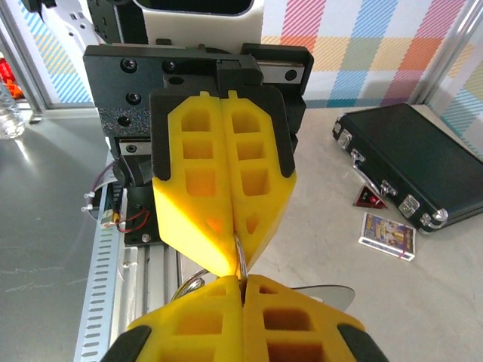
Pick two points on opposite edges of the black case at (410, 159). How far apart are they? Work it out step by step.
Actual size ≈ 29.7 cm
Edges: (359, 111), (471, 216)
Size in the image = √((471 − 359)² + (216 − 111)²) = 154 px
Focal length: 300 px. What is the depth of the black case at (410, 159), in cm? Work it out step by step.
Depth = focal length × actual size ÷ size in the image = 300 × 29.7 ÷ 154 = 57.9 cm
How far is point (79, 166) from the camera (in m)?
0.58
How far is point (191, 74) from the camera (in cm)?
12.5
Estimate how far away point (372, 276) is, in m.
0.47
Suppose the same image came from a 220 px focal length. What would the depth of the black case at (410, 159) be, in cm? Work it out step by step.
Depth = focal length × actual size ÷ size in the image = 220 × 29.7 ÷ 154 = 42.4 cm
